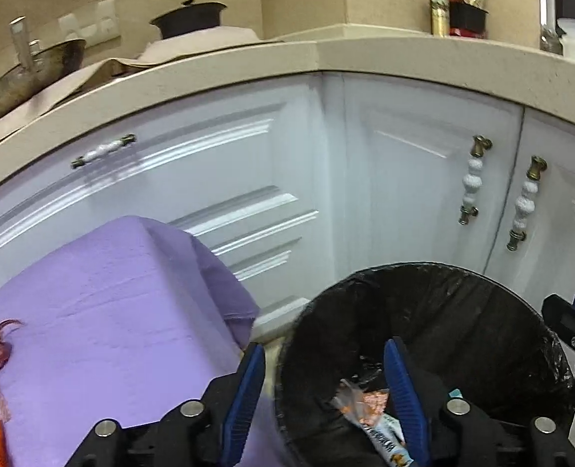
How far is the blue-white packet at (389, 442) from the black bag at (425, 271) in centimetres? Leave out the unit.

19.2

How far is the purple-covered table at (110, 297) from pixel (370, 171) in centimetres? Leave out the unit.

46.6

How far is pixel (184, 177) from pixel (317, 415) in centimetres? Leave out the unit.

44.4

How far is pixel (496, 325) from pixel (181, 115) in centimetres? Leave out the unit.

54.6

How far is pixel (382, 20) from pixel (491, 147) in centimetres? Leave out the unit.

52.1

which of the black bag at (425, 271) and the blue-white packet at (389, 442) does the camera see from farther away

black bag

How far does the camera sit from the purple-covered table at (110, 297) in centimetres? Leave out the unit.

22.8

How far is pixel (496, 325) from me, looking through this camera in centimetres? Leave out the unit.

26.4

